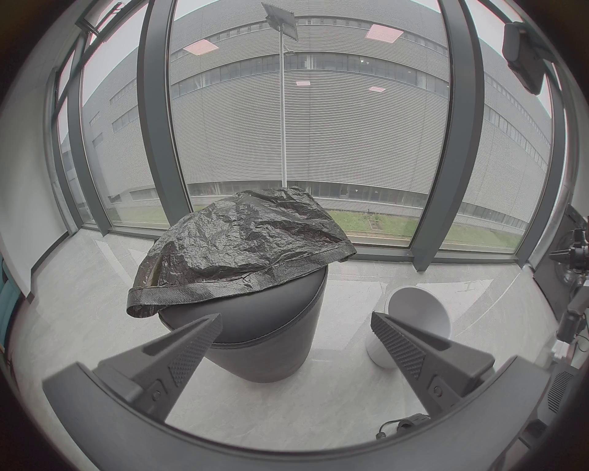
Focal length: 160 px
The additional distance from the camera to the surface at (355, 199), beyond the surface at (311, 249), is 51.6 cm.
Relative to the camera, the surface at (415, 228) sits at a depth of 79.1 cm.
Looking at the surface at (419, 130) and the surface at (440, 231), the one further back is the surface at (440, 231).
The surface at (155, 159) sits 58.4 cm from the camera.
